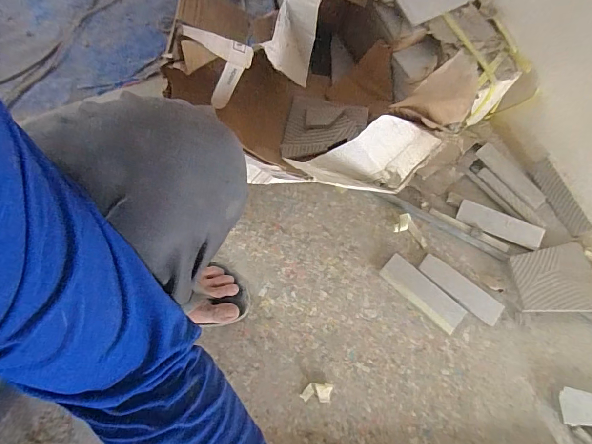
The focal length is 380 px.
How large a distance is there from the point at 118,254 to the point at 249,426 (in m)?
0.168

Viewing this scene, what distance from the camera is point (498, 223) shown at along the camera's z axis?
68.7 cm

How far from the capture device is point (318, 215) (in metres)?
0.697

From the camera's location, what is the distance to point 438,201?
70.5cm

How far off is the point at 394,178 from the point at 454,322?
259 mm

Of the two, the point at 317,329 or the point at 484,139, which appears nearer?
the point at 317,329

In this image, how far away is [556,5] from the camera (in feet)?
1.982

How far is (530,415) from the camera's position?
582 millimetres

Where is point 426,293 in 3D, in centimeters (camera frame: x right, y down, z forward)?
(22.0, 12.0, 64.0)

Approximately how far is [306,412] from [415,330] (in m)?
0.216

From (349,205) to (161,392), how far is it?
1.652 feet

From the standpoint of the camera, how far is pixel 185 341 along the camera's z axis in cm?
27.6

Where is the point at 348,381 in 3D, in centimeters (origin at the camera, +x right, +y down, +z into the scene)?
(8.2, 24.8, 59.4)

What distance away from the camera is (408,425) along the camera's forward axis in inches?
22.58

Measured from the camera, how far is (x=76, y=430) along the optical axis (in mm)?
560

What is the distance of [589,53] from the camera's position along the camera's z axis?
0.569 m

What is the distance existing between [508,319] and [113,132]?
2.147 feet

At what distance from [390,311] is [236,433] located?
1.328 ft

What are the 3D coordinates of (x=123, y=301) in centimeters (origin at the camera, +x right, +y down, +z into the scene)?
(-10.5, 4.9, 23.6)

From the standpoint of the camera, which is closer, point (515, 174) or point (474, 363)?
point (474, 363)

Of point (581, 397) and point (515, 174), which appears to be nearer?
point (581, 397)
